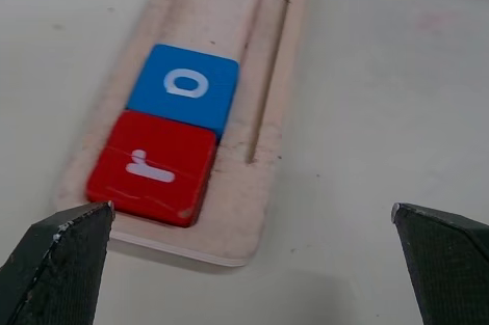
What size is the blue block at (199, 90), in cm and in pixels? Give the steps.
Real size ≈ 3.4 cm
Edges: (142, 71), (231, 101)
Size in the image = √((231 - 142)² + (101 - 71)²) = 94 px
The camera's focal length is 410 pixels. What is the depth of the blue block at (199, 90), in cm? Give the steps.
Depth = focal length × real size / size in the image = 410 × 3.4 / 94 = 14.8 cm
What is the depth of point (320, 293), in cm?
12.6
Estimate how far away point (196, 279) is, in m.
0.125
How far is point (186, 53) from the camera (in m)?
0.151
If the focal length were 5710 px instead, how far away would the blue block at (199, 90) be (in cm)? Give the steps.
Depth = focal length × real size / size in the image = 5710 × 3.4 / 94 = 206.5 cm
